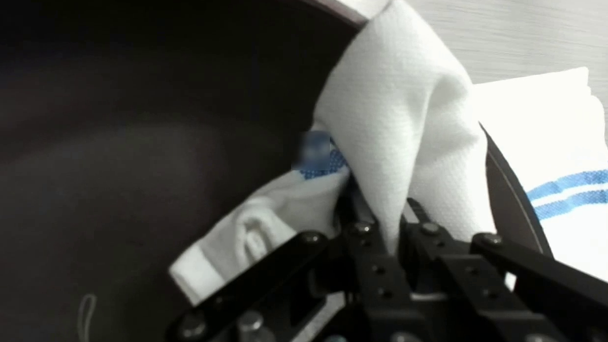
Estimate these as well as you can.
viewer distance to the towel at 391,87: 12.7 centimetres
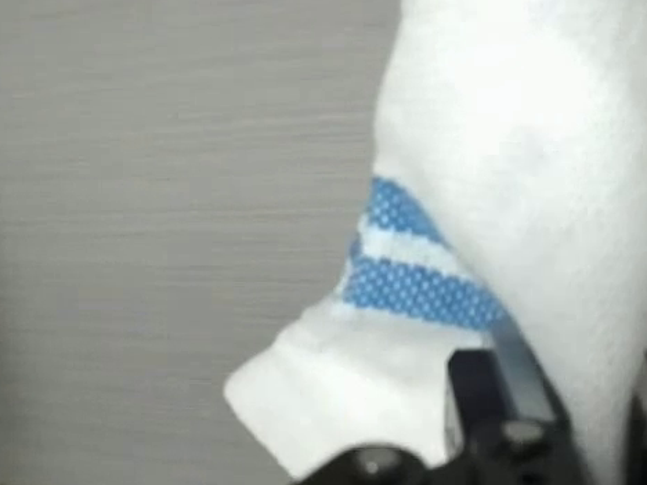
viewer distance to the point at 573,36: 15.5 centimetres
